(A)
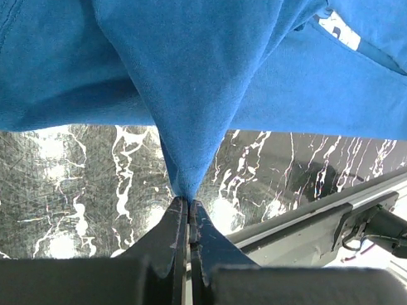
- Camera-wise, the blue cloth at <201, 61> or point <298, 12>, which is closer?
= blue cloth at <201, 61>
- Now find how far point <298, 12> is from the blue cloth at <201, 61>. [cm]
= 10
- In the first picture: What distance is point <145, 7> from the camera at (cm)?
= 18
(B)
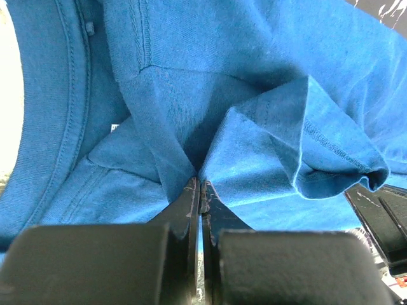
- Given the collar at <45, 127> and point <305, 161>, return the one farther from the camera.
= point <305, 161>
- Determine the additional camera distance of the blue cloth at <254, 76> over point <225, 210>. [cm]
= 4
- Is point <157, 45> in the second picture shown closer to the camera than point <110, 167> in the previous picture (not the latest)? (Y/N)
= Y
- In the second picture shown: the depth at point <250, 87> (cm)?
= 15
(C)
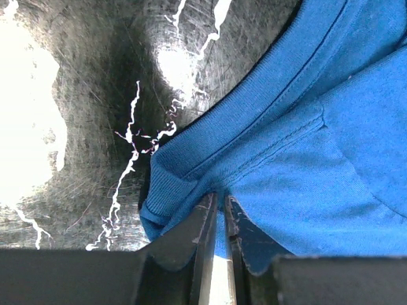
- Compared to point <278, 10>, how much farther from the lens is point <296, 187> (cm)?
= 4
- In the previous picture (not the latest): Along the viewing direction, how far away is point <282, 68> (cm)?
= 14
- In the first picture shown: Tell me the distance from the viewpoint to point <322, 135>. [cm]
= 39
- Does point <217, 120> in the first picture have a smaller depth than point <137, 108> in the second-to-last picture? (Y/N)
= N
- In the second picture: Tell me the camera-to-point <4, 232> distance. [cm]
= 14
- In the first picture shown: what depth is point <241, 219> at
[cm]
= 36
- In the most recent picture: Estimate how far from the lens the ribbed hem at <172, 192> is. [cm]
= 14
